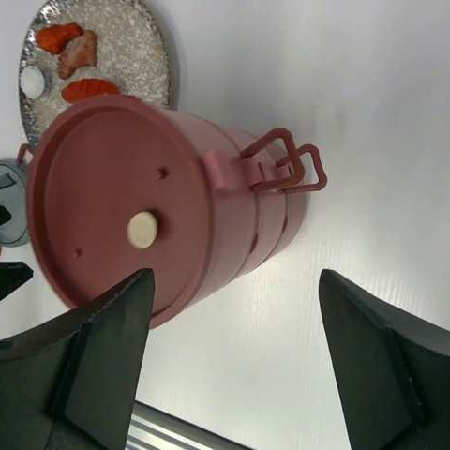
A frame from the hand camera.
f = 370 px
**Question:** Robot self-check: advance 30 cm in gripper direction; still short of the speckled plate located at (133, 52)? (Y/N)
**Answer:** Y

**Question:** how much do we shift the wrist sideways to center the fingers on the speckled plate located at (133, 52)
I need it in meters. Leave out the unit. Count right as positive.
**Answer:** -0.133

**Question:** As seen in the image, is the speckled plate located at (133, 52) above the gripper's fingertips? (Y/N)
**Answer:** Y

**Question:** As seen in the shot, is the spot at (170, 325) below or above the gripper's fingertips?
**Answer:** below

